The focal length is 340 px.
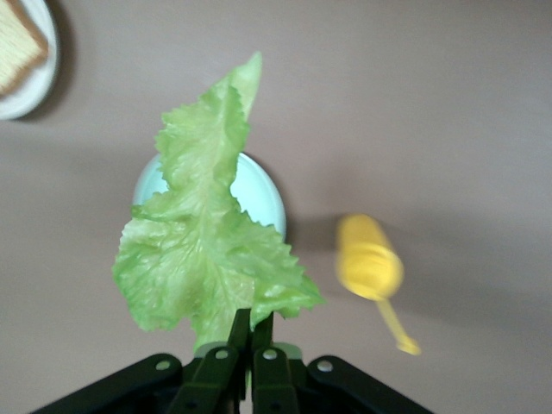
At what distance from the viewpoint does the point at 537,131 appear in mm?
354

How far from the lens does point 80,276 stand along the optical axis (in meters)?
0.514

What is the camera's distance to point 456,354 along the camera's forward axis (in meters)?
0.421

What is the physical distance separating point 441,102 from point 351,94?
9.9cm

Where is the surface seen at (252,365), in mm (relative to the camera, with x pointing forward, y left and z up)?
(117, 9, -55)

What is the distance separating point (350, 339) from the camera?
0.446 meters

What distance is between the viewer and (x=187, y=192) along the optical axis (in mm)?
164

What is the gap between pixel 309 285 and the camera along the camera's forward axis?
154mm

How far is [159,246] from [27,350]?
1.941 feet

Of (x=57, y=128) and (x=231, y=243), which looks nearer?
(x=231, y=243)

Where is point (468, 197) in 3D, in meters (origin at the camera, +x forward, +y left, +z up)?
(0.380, -0.218, 0.012)

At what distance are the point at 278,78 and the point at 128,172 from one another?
0.242 m

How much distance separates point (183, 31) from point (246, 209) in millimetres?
233

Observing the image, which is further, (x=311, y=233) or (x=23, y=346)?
(x=23, y=346)

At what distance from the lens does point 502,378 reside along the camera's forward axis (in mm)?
416

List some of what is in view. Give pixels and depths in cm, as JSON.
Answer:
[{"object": "mustard bottle", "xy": [370, 257], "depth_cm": 26.9}]

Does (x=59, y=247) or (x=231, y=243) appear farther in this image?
(x=59, y=247)

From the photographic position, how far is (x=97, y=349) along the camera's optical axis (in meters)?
0.537
